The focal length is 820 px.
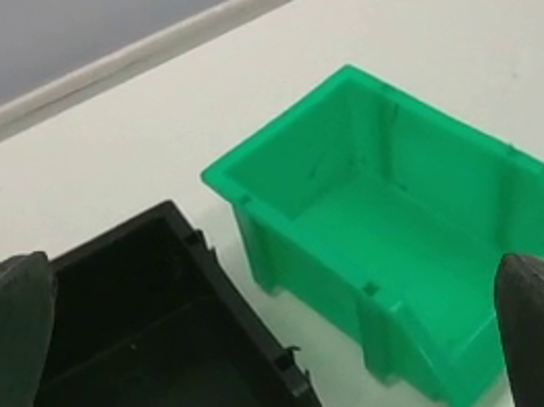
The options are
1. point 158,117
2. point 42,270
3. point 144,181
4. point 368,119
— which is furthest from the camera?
point 158,117

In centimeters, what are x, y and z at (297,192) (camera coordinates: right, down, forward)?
(1.6, -0.7, 49.8)

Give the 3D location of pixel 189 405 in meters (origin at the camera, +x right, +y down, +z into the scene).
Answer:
(-0.043, 0.107, 0.435)

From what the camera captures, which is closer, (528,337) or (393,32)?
(528,337)

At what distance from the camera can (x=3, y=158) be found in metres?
0.603

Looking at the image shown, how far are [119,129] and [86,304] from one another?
0.201m

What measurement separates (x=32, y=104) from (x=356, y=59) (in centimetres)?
25.8

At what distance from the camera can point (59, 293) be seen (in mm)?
430

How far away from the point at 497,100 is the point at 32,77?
36.2cm

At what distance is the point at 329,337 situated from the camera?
0.456 metres

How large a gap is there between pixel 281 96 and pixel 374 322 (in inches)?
9.93

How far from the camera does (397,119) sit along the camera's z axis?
468mm

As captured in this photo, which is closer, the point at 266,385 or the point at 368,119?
the point at 266,385

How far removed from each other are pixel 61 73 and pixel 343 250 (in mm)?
307

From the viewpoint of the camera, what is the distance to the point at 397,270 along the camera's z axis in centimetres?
47.2

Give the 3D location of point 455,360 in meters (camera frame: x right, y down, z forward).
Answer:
(0.088, 0.075, 0.389)

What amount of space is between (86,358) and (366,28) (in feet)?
1.109

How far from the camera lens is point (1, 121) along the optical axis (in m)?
0.643

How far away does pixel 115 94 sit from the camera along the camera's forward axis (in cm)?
63.3

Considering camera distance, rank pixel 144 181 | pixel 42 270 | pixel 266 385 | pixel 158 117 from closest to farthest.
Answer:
pixel 42 270
pixel 266 385
pixel 144 181
pixel 158 117

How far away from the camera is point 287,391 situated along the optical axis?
1.178ft

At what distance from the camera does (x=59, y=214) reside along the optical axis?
1.820 ft

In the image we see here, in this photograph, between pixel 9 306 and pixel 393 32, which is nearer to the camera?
pixel 9 306
